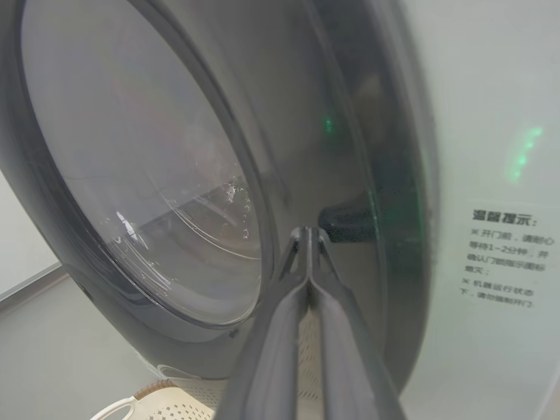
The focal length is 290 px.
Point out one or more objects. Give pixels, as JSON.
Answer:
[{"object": "washing machine door", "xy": [403, 280]}]

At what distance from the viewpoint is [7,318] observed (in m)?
0.932

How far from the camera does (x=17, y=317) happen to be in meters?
0.927

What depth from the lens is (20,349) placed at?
0.785 meters

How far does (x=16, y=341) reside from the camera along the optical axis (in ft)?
2.680

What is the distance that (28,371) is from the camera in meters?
0.713

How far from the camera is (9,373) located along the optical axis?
71.2 centimetres
